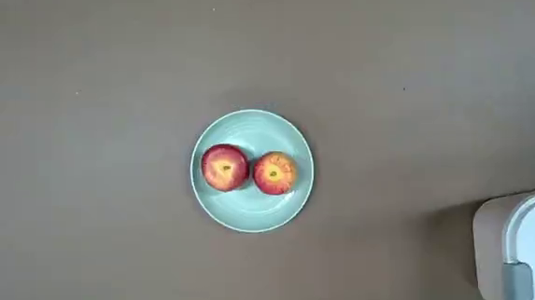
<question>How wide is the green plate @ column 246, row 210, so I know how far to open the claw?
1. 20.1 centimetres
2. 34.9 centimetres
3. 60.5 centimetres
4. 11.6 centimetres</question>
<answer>1</answer>
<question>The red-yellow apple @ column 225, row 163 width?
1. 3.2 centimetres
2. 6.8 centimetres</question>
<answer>2</answer>
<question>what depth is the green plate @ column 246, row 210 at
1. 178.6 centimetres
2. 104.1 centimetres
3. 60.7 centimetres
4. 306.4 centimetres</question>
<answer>3</answer>
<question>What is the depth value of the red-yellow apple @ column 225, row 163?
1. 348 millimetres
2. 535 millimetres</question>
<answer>2</answer>
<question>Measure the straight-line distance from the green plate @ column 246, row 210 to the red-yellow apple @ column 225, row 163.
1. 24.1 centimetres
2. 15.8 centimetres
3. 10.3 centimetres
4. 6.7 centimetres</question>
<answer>3</answer>
